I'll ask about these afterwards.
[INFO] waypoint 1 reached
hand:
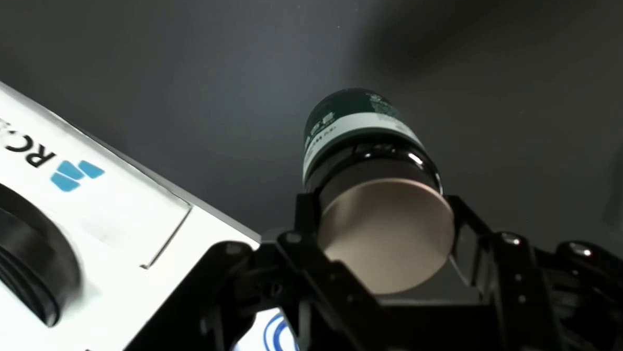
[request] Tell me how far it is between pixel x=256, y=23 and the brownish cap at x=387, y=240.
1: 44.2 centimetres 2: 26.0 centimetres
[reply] 2: 26.0 centimetres
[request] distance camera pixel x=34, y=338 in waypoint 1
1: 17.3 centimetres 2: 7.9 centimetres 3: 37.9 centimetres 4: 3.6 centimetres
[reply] 3: 37.9 centimetres
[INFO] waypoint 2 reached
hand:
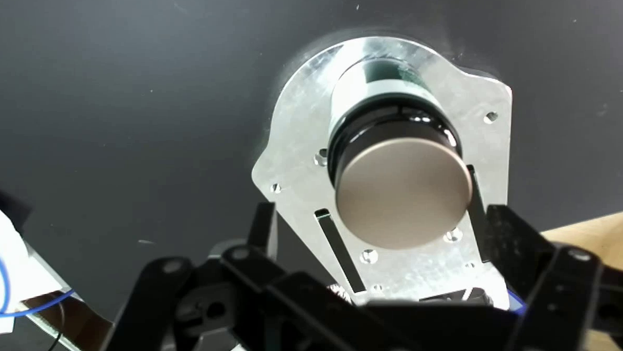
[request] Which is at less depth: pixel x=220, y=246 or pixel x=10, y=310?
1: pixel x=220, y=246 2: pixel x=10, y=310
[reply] 1: pixel x=220, y=246
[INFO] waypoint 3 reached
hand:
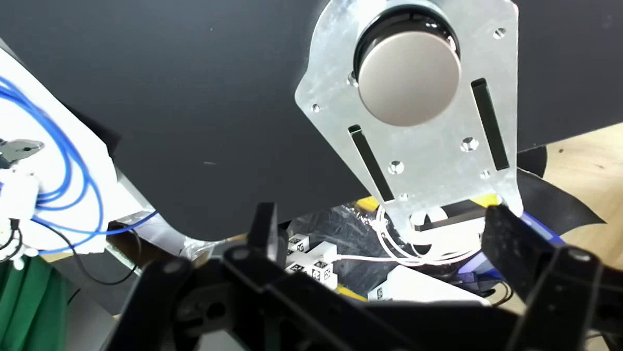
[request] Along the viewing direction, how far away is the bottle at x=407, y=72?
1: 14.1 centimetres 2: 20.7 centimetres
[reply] 2: 20.7 centimetres
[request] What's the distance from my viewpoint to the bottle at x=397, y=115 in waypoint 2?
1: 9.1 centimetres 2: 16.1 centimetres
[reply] 2: 16.1 centimetres
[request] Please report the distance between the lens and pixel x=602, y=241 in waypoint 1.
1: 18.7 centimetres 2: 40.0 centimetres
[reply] 2: 40.0 centimetres
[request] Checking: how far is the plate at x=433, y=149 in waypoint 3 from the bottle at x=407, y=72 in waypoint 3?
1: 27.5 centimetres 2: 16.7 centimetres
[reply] 2: 16.7 centimetres
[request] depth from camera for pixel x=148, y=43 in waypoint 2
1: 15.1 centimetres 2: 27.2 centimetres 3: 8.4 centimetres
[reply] 2: 27.2 centimetres
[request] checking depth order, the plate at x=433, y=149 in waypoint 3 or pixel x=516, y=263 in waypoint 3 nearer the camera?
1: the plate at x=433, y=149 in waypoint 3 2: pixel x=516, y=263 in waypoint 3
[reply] 2: pixel x=516, y=263 in waypoint 3
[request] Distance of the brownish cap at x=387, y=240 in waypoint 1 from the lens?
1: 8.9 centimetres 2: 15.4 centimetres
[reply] 2: 15.4 centimetres
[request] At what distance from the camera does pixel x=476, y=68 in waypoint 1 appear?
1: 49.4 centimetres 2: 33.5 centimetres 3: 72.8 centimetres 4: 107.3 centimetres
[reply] 2: 33.5 centimetres
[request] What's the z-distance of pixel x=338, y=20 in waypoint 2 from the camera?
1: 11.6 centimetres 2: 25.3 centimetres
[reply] 2: 25.3 centimetres
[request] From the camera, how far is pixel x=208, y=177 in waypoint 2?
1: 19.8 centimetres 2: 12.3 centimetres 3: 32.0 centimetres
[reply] 3: 32.0 centimetres
